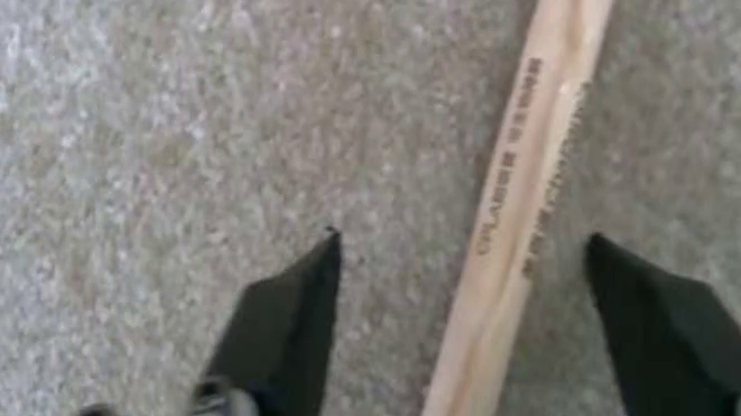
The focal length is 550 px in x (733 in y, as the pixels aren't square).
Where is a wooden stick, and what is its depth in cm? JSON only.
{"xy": [567, 26], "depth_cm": 11.3}
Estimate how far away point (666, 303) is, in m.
0.092
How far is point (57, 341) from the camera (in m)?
0.148
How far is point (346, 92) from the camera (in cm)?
13.8
